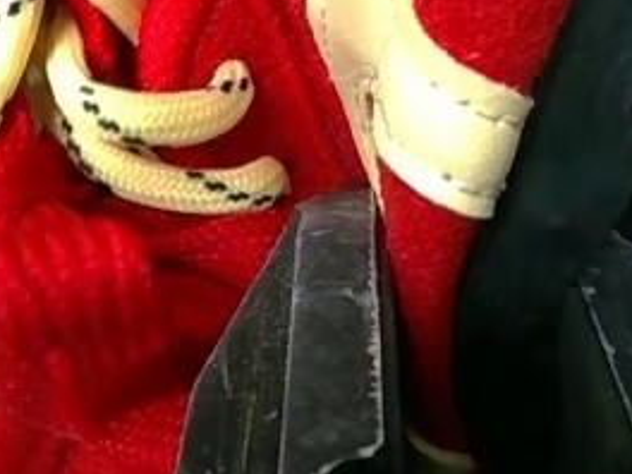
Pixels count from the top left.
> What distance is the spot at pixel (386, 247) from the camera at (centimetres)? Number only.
7.7
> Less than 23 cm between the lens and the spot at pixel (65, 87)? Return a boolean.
True
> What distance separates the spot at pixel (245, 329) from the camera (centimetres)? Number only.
7.2
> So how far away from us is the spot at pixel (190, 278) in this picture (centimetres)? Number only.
11.1
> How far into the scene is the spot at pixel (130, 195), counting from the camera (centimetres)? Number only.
10.7
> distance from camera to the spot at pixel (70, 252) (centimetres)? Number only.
10.3
